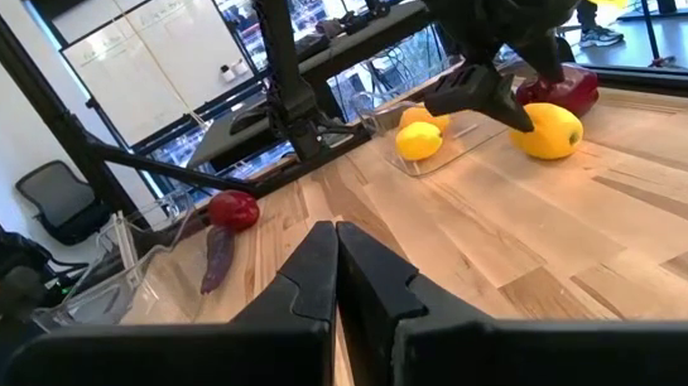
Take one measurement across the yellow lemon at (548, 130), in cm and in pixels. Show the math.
Physical size ≈ 5.5 cm
Edges: (533, 156), (561, 108)
Size in the image = √((561 − 533)² + (156 − 108)²) = 56 px
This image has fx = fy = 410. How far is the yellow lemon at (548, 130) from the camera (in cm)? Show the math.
Distance from the camera = focal length × physical size ÷ size in the image = 410 × 5.5 ÷ 56 = 40.3 cm
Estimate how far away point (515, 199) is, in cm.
39.9
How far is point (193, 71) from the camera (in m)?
3.154
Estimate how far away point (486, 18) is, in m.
0.340
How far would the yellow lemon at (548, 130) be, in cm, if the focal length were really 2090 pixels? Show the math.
Distance from the camera = focal length × physical size ÷ size in the image = 2090 × 5.5 ÷ 56 = 205.3 cm
